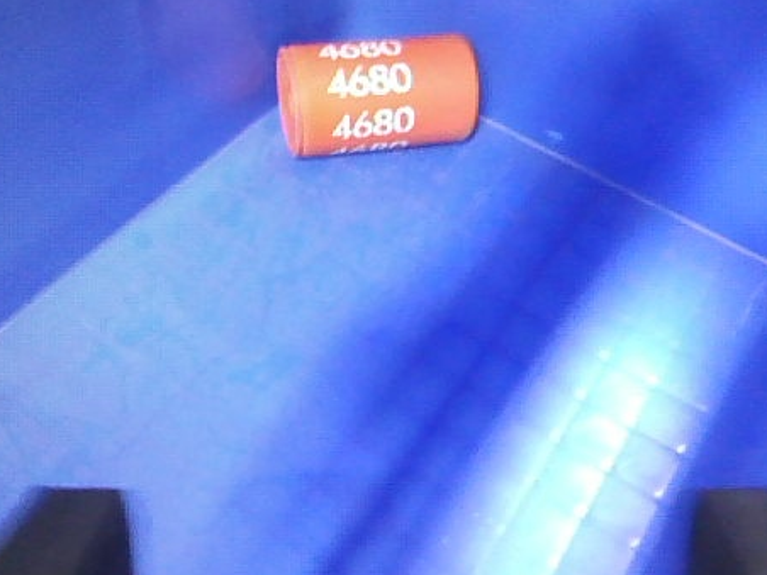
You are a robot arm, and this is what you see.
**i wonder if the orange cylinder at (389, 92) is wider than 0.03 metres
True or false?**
true

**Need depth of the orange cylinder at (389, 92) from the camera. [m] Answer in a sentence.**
The orange cylinder at (389, 92) appears at a camera distance of 0.387 metres.

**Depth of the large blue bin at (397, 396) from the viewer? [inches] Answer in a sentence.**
The large blue bin at (397, 396) is at a depth of 12.8 inches.

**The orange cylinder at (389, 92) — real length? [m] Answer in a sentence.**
Measured along its longest side, the orange cylinder at (389, 92) is about 0.089 metres.

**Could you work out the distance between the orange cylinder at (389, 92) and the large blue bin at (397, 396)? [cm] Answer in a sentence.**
The direct distance between the orange cylinder at (389, 92) and the large blue bin at (397, 396) works out to 14.8 centimetres.

